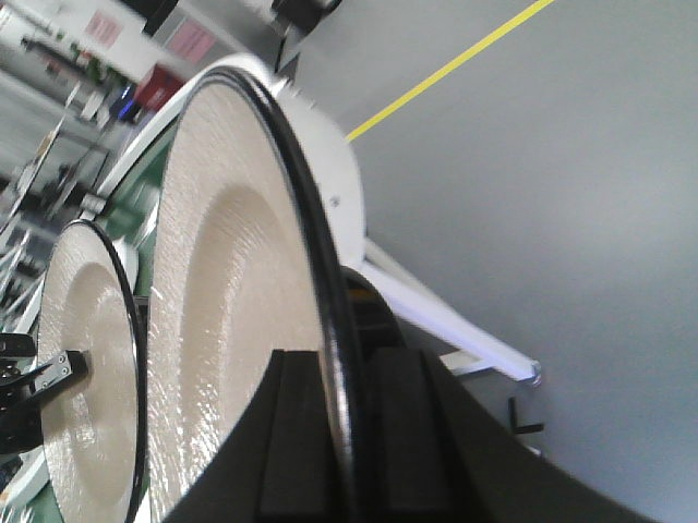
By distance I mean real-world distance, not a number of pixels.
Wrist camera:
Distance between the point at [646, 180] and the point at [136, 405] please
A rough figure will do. Around 127cm.
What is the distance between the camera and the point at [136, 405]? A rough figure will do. Around 33cm.
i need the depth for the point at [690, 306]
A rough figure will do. Around 104cm.
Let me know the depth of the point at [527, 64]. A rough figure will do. Around 169cm.
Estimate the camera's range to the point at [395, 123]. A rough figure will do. Around 217cm.
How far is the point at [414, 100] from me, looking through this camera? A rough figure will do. Around 213cm.
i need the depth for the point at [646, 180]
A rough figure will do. Around 126cm.
